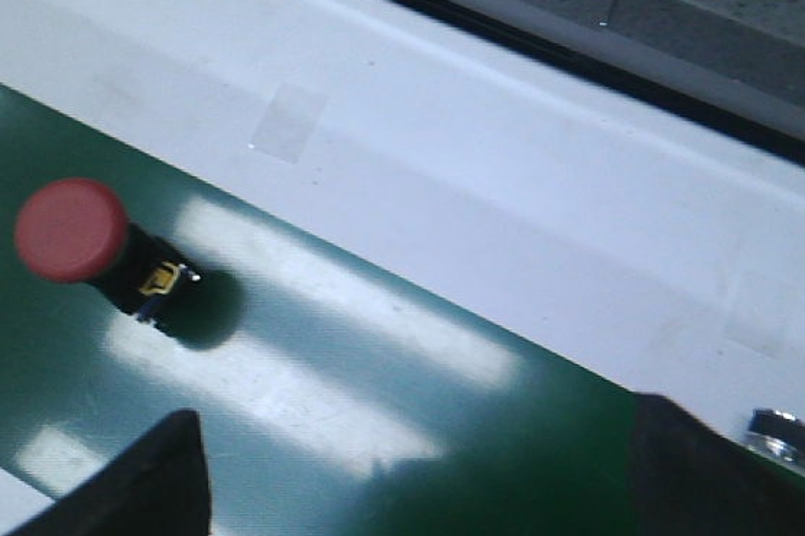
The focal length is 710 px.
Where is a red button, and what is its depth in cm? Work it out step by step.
Pixel: (71, 228)
Opposite edges: (15, 230), (126, 230)
Apparent span = 126 − 15 = 111 px
Physical span ≈ 3.3 cm
Distance = focal length × physical span / apparent span = 710 × 3.3 / 111 = 21.1 cm
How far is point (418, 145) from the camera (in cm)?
40.7
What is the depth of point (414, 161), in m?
0.40
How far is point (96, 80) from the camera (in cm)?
42.6
